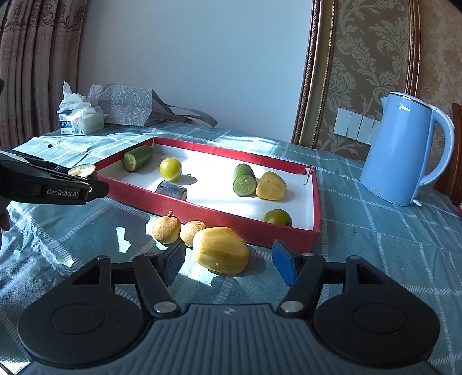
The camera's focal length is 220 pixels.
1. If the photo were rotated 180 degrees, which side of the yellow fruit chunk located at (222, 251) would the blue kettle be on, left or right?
left
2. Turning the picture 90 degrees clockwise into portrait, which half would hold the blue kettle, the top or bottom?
bottom
